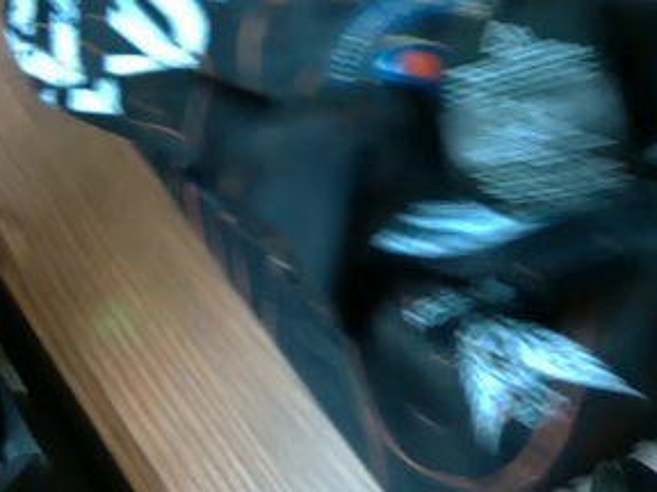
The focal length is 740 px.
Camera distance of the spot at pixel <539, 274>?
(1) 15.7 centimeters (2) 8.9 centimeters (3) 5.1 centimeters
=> 1
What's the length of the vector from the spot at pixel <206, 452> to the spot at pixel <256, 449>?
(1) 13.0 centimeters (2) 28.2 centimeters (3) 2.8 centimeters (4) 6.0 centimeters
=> 3
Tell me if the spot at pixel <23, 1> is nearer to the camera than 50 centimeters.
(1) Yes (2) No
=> 1
